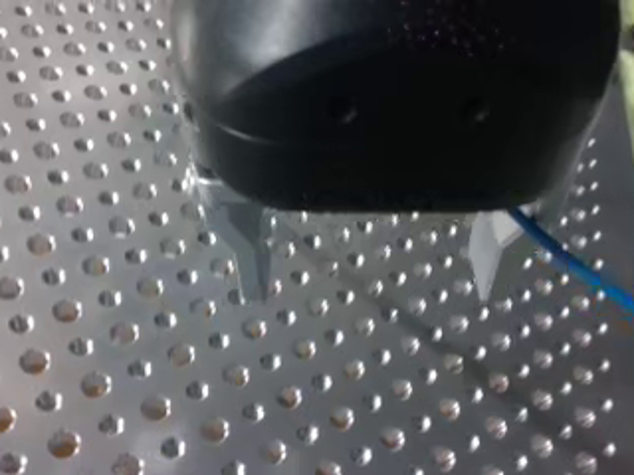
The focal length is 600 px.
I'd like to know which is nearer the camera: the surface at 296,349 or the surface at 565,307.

The surface at 296,349

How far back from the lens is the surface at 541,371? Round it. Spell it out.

Ten inches

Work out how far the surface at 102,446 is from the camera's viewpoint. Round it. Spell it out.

Seven inches

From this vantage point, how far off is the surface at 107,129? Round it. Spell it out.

Ten inches

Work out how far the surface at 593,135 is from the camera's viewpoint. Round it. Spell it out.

Fifteen inches

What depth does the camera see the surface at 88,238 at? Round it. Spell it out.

Nine inches

